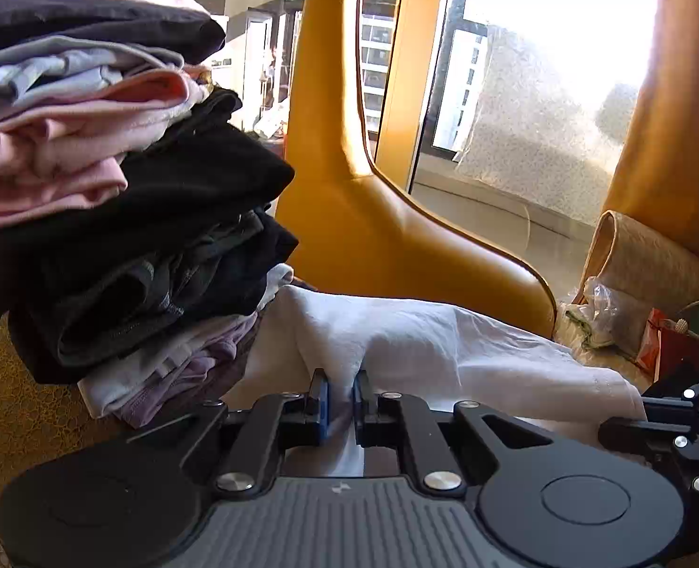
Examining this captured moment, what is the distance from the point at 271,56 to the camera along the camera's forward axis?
2.104 m

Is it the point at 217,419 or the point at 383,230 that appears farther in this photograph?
the point at 383,230

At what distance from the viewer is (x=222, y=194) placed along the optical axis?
229 millimetres

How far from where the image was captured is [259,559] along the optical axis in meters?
0.040

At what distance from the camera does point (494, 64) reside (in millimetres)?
756

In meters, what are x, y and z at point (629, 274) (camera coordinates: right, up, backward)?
(0.569, 0.023, -0.551)

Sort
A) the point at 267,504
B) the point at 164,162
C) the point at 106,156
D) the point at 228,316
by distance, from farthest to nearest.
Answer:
the point at 228,316
the point at 164,162
the point at 106,156
the point at 267,504

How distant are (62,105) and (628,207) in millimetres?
928

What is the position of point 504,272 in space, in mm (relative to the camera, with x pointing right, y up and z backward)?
(312, 25, -664)

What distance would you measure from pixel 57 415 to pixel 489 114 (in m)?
1.093

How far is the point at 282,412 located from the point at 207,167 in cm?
20.8

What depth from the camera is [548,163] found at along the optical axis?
0.862m

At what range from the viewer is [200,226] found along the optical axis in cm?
22.9

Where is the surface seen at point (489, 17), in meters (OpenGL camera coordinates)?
(0.372, 0.698, -0.678)

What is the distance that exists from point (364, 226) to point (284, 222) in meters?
0.190

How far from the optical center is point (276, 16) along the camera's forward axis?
1912 millimetres

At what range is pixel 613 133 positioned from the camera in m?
0.682

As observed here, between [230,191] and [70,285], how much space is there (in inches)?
5.00

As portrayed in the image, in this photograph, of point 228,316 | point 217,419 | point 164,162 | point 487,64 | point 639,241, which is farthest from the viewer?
point 487,64

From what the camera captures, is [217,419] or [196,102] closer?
[217,419]

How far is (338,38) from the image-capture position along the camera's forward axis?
21.45 inches

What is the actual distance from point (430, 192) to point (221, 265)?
7.467ft

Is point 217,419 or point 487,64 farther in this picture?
point 487,64
